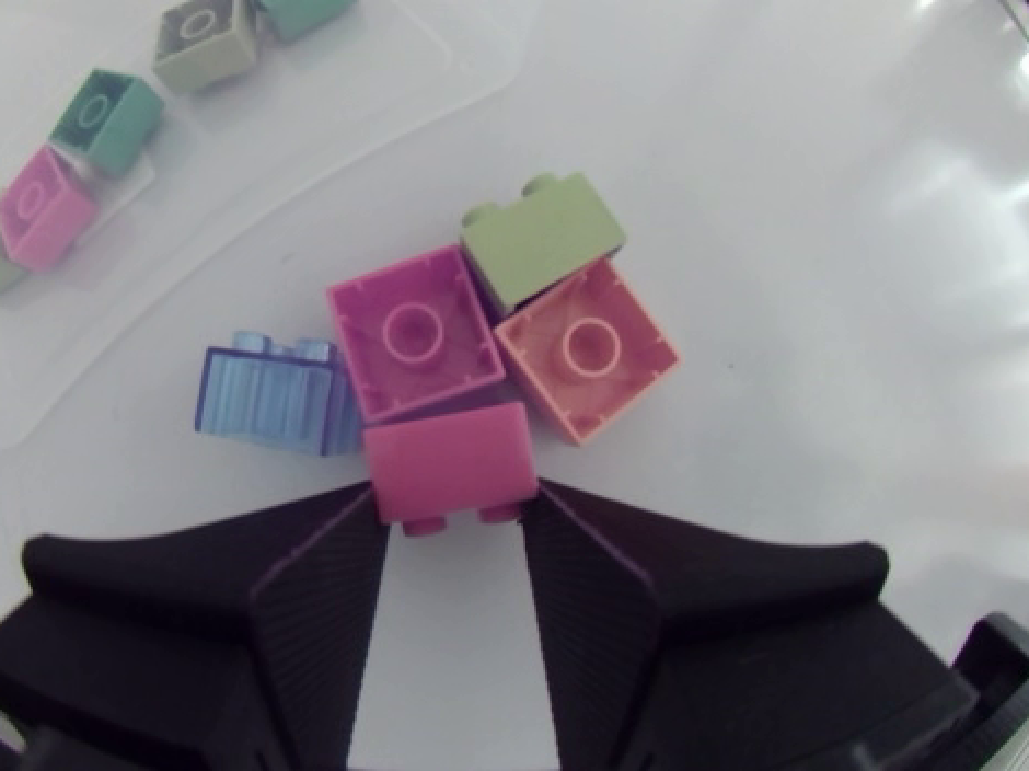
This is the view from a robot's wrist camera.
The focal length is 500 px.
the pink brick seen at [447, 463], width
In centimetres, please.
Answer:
roughly 1.8 cm
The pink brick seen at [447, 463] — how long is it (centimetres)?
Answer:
roughly 2.9 cm
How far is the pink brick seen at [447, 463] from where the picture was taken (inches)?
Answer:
roughly 3.5 in
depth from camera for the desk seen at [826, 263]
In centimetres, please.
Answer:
roughly 12.9 cm
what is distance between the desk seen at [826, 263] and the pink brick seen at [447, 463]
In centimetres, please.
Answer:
roughly 14.0 cm
